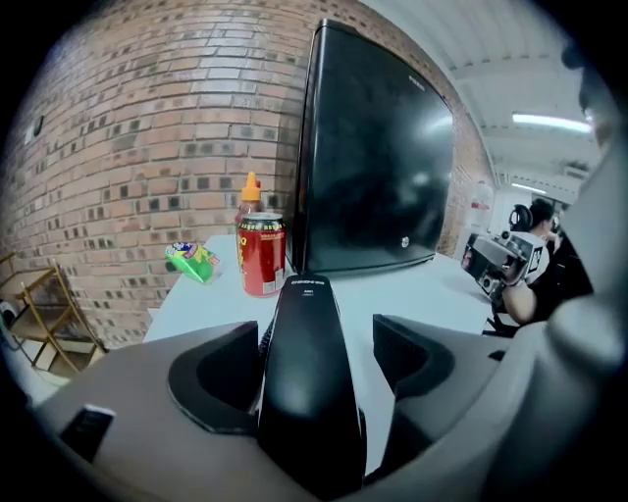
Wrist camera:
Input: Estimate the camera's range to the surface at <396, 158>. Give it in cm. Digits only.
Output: 21.8
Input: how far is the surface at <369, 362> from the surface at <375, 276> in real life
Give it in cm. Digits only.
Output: 18.7
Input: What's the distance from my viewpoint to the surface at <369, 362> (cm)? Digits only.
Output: 12.3
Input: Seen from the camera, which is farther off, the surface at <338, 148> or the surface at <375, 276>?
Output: surface at <375, 276>
